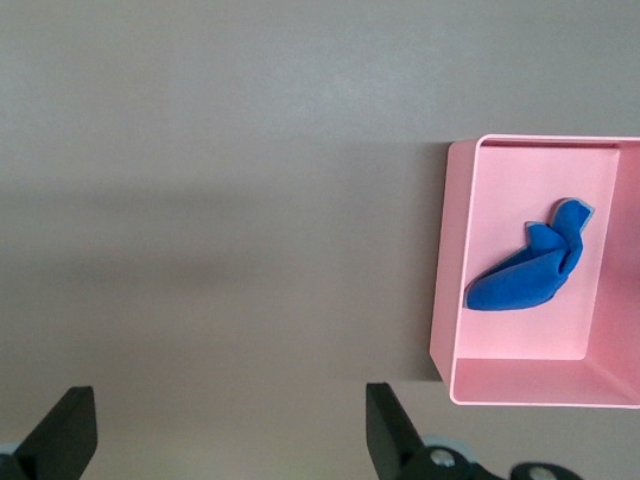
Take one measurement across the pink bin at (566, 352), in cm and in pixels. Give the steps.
Actual size ≈ 33.6 cm
Edges: (534, 404), (540, 137)
Apparent size = √((540 - 534)² + (404 - 137)²) = 267 px
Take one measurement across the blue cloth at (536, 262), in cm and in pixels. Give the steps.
Actual size ≈ 18.4 cm
Edges: (493, 310), (589, 205)
Apparent size = √((589 - 493)² + (310 - 205)²) = 142 px
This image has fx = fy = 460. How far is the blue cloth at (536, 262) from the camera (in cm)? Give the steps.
Depth = focal length × actual size / apparent size = 460 × 18.4 / 142 = 59.6 cm
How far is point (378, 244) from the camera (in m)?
0.62
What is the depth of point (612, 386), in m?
0.59
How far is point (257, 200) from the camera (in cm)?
61.0
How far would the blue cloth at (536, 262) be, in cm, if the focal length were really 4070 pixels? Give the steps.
Depth = focal length × actual size / apparent size = 4070 × 18.4 / 142 = 527.4 cm
